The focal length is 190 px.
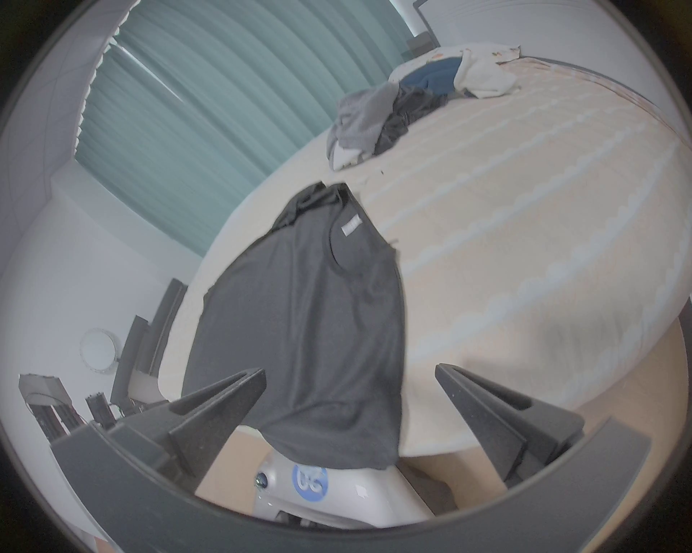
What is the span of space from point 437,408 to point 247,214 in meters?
1.037

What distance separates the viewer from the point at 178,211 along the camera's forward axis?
5.451 ft

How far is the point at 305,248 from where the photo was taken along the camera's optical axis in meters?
0.308

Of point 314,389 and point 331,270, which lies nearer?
point 314,389

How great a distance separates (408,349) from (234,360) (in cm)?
28.9

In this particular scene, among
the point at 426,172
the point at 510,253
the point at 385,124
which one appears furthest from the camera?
the point at 385,124

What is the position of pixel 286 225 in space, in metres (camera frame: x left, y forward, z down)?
(0.135, 0.411, -0.118)

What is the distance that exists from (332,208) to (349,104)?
283mm

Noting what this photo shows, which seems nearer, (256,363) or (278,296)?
(256,363)

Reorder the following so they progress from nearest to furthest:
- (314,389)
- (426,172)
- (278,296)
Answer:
(314,389) → (426,172) → (278,296)

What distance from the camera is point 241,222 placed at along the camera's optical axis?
83.6cm

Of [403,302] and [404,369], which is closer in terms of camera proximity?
[404,369]

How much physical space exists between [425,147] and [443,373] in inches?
13.59

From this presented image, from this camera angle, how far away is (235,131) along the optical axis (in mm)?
1190

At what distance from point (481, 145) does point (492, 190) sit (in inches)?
4.32

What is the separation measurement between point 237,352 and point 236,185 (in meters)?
1.905

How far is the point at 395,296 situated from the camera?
0.166 metres

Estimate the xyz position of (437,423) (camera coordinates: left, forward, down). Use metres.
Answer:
(-0.064, 0.101, 0.102)

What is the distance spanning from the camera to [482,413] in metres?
0.049

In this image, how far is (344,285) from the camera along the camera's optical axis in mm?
215

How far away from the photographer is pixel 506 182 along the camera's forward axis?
152mm

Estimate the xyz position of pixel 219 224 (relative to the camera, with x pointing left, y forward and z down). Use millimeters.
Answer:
(1516, 1949, -622)

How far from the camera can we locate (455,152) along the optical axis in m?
0.221
